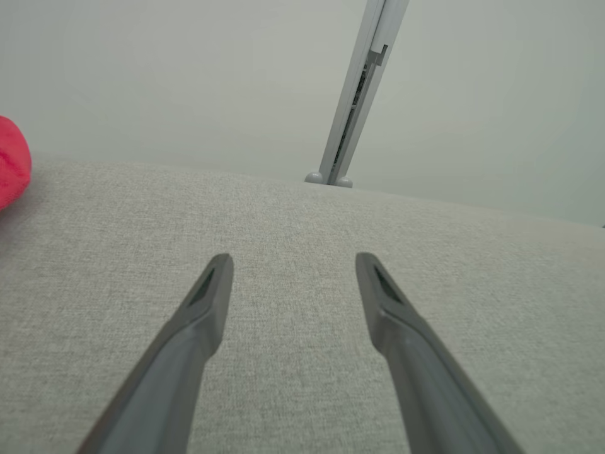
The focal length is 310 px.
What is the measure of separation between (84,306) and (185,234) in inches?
2.88

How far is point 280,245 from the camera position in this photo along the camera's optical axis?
216 mm

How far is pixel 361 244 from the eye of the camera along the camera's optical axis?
0.784ft

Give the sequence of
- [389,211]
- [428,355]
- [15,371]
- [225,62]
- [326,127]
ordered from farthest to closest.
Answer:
1. [326,127]
2. [225,62]
3. [389,211]
4. [15,371]
5. [428,355]

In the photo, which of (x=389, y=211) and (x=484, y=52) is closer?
(x=389, y=211)

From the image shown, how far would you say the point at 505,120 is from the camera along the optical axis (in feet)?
2.25

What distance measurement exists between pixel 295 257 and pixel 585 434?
0.570 ft

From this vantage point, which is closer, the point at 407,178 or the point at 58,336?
the point at 58,336

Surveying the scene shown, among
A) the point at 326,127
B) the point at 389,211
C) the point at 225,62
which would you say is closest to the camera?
the point at 389,211

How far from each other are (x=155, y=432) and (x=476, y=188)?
0.88m

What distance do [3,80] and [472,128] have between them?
894 millimetres

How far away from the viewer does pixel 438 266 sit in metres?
0.24

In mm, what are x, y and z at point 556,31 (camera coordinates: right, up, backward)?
(501, 385, -583)

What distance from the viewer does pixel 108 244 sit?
0.18m

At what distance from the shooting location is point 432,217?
326mm

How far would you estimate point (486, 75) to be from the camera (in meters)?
0.62

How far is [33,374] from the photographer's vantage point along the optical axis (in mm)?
115

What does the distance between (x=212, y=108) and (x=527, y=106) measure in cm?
67.5

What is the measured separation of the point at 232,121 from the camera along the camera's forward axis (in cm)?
59.1

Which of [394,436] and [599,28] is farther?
[599,28]

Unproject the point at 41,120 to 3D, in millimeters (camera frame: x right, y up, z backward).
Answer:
(-462, 189, -528)

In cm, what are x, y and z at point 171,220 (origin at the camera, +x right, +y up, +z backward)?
(-9.1, 0.5, -21.5)

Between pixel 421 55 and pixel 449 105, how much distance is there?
0.13 metres
